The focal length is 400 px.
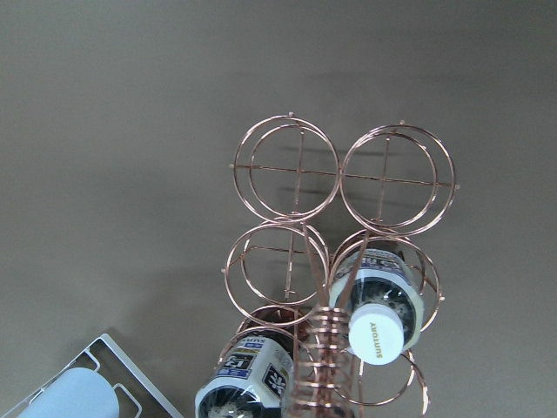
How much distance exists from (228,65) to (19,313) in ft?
1.326

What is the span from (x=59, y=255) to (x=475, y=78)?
1.748ft

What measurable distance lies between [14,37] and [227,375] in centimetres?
47.2

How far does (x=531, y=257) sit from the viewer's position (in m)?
0.456

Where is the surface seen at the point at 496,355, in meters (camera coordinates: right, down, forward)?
(0.251, 0.167, 0.466)

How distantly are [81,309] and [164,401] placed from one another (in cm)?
15.3

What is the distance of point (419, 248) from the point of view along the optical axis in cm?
46.5

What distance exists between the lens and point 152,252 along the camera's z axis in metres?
0.491

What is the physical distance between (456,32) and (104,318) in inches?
20.95

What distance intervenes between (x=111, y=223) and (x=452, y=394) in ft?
1.488

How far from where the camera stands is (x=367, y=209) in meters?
0.468

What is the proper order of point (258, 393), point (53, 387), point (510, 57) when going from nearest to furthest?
point (258, 393)
point (53, 387)
point (510, 57)

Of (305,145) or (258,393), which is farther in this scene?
(305,145)

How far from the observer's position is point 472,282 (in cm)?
46.3

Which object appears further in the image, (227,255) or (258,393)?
(227,255)

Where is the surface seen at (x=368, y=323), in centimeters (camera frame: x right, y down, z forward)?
(5.7, 7.1, 25.6)

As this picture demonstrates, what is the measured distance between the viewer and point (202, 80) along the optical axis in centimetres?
47.3

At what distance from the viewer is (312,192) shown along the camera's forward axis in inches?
18.58

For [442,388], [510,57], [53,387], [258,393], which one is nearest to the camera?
[258,393]

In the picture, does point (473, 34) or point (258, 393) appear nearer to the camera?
point (258, 393)

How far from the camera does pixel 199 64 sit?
1.549ft

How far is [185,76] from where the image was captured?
0.474 metres

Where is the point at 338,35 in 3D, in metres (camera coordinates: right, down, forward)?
(0.067, -0.199, 0.458)
